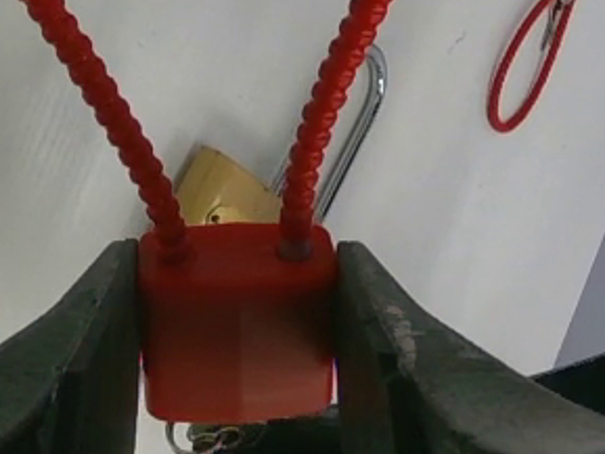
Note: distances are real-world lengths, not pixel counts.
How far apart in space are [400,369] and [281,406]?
5.4 cm

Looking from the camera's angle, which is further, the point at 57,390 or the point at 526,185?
the point at 526,185

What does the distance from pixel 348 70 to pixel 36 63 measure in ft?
0.451

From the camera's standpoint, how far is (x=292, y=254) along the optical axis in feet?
0.436

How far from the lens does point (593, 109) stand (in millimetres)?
602

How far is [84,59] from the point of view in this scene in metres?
0.114

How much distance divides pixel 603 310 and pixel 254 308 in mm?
698

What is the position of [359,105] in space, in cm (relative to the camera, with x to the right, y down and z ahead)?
(2.5, -5.4, 36.1)

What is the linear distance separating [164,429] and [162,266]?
0.212 m

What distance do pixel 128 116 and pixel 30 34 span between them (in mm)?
119

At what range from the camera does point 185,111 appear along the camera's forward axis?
0.279m

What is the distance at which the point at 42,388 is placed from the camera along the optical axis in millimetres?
85

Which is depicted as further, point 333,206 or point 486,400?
point 333,206

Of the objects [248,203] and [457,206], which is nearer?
[248,203]

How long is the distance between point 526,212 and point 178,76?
0.349 m

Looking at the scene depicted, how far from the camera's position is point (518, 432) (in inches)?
2.85

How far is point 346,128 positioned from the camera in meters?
0.360

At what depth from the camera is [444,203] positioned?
46.0cm

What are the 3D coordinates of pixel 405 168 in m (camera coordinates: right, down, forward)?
(0.051, -0.030, 0.413)

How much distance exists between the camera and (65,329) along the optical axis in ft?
0.335

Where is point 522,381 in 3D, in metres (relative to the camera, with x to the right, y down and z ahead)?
(0.023, 0.016, 0.090)

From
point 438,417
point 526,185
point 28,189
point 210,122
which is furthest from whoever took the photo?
point 526,185

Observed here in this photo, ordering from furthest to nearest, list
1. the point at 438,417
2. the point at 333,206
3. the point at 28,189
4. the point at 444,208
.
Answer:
1. the point at 444,208
2. the point at 333,206
3. the point at 28,189
4. the point at 438,417
